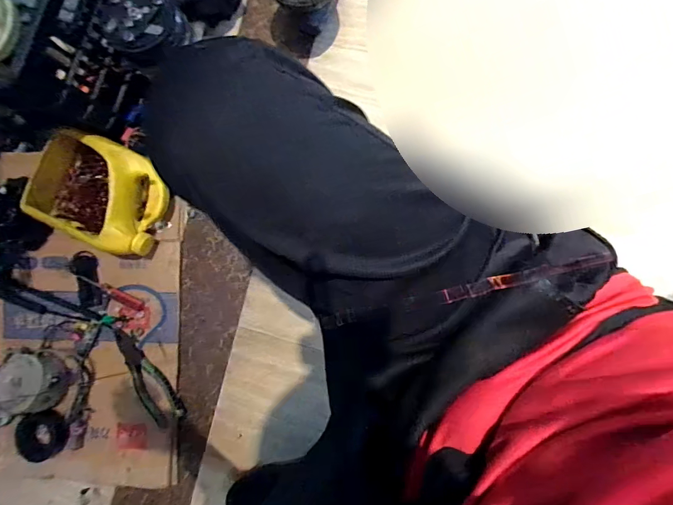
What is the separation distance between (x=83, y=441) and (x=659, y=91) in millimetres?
1303

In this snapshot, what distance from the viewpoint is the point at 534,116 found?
0.968 metres

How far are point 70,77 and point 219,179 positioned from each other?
0.550m

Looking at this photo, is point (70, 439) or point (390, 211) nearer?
point (390, 211)

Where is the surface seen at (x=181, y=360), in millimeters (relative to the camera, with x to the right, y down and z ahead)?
(-280, 195, 741)

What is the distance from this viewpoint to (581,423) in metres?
0.251

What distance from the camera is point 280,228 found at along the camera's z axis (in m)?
0.295

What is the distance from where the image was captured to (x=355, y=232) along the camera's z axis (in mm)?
307

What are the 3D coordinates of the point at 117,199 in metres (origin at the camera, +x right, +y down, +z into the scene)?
(-0.384, -0.094, 0.720)

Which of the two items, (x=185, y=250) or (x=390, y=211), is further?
(x=185, y=250)

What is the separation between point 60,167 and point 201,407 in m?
0.534

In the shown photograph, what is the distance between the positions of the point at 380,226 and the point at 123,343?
633 millimetres

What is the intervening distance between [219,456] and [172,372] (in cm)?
17.3

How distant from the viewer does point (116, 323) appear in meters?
0.756

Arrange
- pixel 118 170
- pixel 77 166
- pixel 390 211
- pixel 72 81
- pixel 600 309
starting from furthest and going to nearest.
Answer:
pixel 77 166 > pixel 118 170 > pixel 72 81 > pixel 600 309 > pixel 390 211

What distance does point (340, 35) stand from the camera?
790mm

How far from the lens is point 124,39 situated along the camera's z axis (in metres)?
0.617

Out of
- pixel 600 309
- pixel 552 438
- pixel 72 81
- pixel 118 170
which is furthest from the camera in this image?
pixel 118 170

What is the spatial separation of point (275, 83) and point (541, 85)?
915 millimetres

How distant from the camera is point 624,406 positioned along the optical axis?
242 millimetres

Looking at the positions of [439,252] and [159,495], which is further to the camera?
[159,495]

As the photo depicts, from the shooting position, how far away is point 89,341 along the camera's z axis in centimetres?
75.3

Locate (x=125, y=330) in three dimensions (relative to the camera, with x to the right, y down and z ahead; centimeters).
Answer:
(-38.8, 14.3, 75.4)
